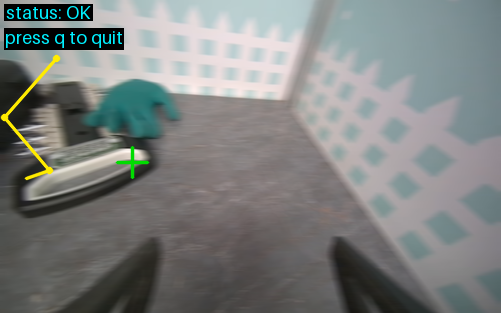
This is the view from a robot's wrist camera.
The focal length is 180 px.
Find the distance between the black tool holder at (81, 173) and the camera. 8.3 in
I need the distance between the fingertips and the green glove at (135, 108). 12.1 in
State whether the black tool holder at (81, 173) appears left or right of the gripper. Left
